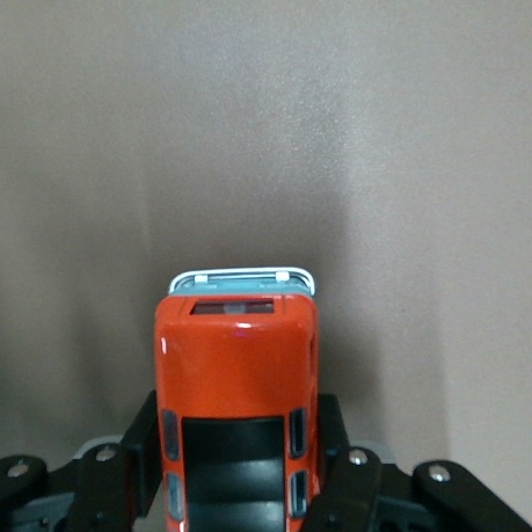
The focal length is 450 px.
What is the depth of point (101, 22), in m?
0.157
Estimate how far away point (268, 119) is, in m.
0.163
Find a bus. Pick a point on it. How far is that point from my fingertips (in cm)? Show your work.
Where the fingertips would meet: at (246, 418), depth ≈ 16.4 cm
Bus: at (235, 329), depth ≈ 11.5 cm
Forward = object depth - fingertip depth = 11.5 - 16.4 = -4.9 cm
Right of the fingertips ≈ 0.0 cm
Down from the fingertips ≈ -4.1 cm
Total distance = sqrt(forward^2 + right^2 + down^2) = sqrt((-4.9)^2 + 0.0^2 + (-4.1)^2) = 6.4 cm
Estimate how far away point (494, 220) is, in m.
0.170
